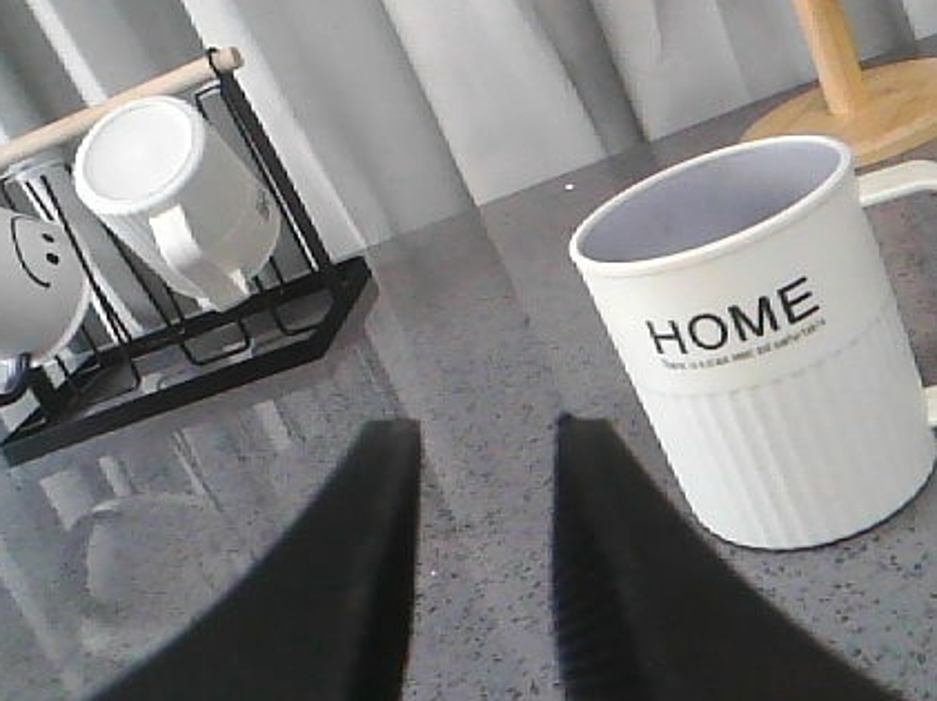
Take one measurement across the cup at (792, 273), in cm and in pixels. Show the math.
Physical size ≈ 11.6 cm
Opposite edges: (732, 147), (904, 506)
Size in pixels = √((904 - 732)² + (506 - 147)²) = 398 px
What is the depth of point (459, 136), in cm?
79.2
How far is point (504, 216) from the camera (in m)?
0.732
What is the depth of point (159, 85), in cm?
65.7
